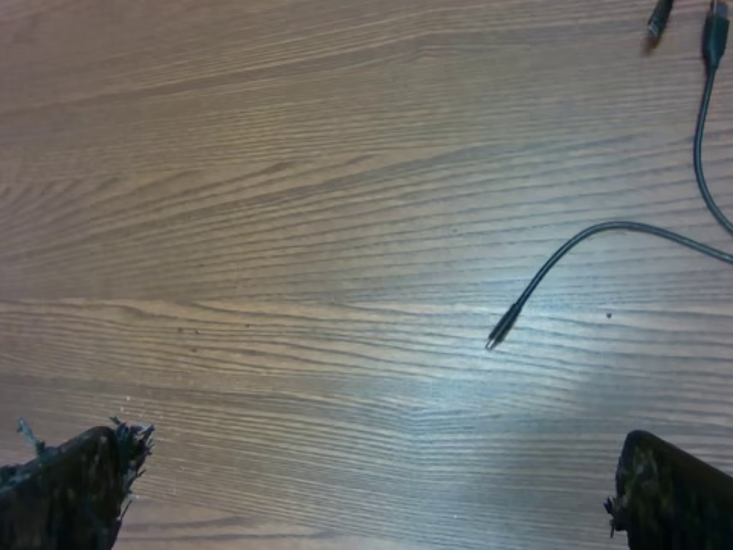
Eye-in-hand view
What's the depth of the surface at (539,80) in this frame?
36.4 centimetres.

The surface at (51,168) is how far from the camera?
51.5 centimetres.

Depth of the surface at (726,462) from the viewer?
28.4 centimetres.

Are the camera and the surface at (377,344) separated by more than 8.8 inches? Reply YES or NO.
YES.

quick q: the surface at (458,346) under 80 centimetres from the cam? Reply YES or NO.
YES.

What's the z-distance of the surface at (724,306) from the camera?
29.9 centimetres.

